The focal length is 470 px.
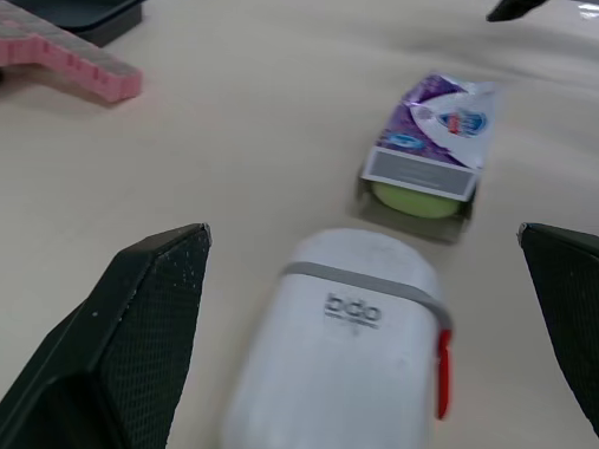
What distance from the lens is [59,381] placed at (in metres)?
0.058

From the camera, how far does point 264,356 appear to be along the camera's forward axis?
153mm

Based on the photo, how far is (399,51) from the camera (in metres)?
0.417

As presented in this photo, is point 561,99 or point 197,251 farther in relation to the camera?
point 561,99

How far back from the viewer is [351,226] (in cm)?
25.1

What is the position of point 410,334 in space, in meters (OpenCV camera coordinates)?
(0.039, 0.039, 0.163)

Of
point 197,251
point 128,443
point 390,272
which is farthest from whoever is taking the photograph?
point 390,272

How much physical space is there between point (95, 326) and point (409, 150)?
222 mm

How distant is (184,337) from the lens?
3.45 inches

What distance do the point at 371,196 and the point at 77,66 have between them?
9.52 inches

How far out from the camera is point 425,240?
247mm

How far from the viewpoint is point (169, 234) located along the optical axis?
91 mm

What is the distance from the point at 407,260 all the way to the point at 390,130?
0.354 ft

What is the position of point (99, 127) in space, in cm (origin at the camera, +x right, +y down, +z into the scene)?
(-13.9, -6.8, 32.9)

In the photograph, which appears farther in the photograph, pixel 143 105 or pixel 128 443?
pixel 143 105

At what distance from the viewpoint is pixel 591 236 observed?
0.271 ft

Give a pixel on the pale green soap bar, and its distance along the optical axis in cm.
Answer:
[418,197], 24.7 cm

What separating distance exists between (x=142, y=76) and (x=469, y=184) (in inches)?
10.21
